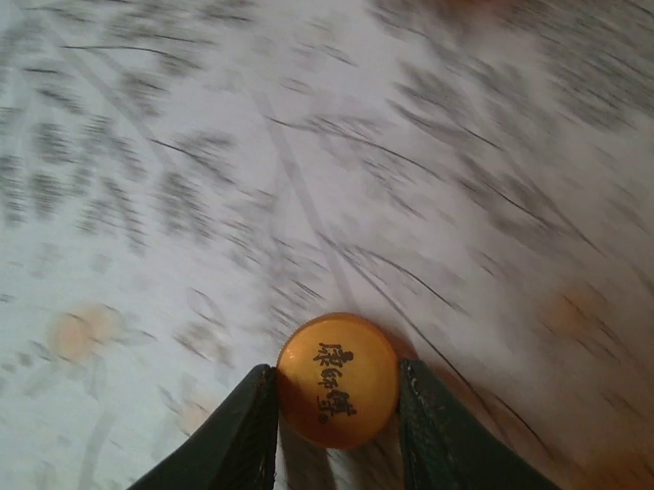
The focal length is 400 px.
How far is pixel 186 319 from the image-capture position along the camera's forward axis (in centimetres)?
10.8

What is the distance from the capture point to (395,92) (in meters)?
0.116

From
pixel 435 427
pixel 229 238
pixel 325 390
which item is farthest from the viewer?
pixel 229 238

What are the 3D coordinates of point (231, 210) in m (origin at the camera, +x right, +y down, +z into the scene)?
(-0.028, -0.011, 0.113)

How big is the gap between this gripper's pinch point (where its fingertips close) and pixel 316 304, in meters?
0.021

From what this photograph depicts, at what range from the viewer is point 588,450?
0.310ft

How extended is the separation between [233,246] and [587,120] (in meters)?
0.105

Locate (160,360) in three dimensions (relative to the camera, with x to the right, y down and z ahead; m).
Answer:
(-0.045, 0.030, 0.106)

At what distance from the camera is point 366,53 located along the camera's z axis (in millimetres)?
120

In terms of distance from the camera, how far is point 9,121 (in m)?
0.124

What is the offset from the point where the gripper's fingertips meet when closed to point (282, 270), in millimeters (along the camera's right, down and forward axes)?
(-14, -26, 12)

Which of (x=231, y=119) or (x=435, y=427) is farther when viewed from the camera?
(x=231, y=119)

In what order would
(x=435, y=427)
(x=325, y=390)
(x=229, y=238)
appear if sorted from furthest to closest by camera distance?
(x=229, y=238), (x=325, y=390), (x=435, y=427)

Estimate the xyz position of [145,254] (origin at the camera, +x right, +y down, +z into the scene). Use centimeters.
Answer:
(-5.2, 0.2, 11.2)

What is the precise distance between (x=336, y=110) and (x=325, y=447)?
90mm

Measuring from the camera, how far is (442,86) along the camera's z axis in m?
0.116

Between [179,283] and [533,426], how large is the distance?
9.8 cm

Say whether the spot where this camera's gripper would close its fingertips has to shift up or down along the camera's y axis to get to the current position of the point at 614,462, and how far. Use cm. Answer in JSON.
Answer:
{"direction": "down", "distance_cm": 1.9}

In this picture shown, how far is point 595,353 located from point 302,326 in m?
0.073

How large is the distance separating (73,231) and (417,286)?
100 millimetres

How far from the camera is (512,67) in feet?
0.379

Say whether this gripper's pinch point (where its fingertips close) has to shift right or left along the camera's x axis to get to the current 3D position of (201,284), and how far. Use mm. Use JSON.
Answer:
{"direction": "left", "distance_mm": 37}

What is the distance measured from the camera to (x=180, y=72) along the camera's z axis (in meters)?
0.123

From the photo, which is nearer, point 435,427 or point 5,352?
point 435,427

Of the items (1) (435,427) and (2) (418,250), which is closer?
(1) (435,427)

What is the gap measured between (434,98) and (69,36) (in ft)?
0.391

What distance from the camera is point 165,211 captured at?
4.49 inches
